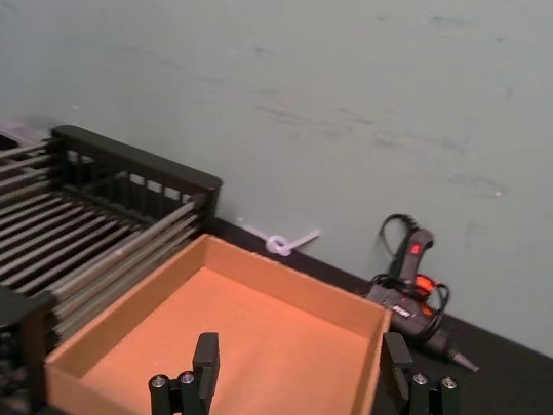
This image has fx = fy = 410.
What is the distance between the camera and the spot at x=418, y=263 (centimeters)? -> Roughly 39.3cm from the viewpoint.
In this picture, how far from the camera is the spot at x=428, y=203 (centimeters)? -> Somewhere near 41.3cm.
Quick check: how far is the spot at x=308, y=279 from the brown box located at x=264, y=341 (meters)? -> They're about 0.074m apart.
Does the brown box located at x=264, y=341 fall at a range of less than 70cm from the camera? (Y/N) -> Y
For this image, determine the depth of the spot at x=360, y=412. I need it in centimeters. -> 26.5cm.
